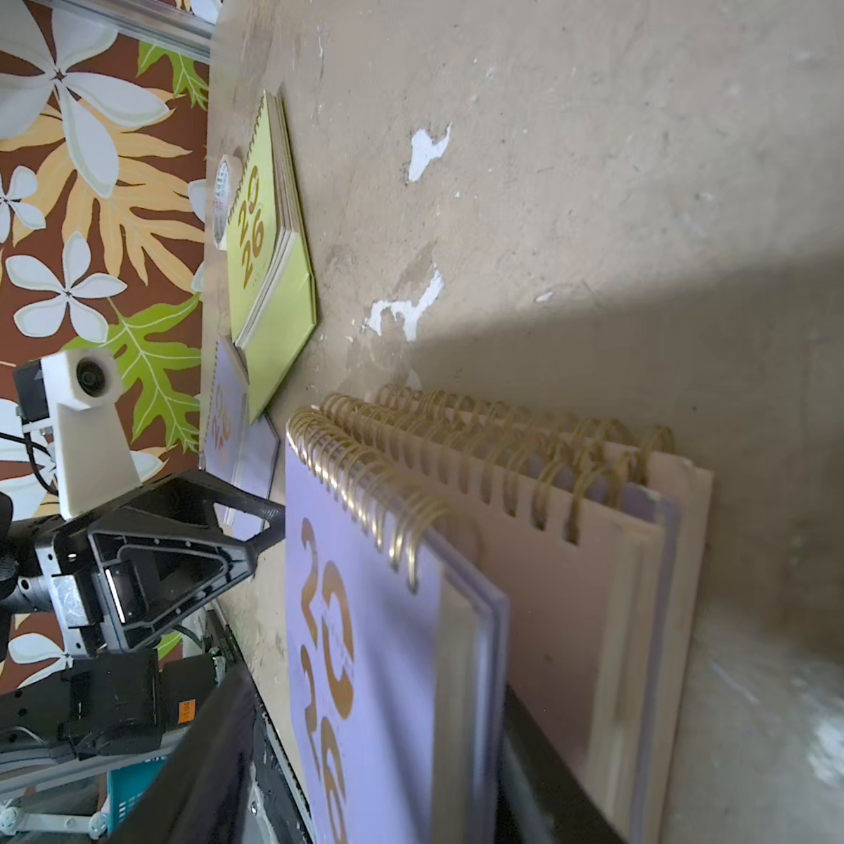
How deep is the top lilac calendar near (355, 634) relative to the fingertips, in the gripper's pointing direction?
roughly 1.9 cm
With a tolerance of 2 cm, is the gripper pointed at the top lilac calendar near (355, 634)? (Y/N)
Y
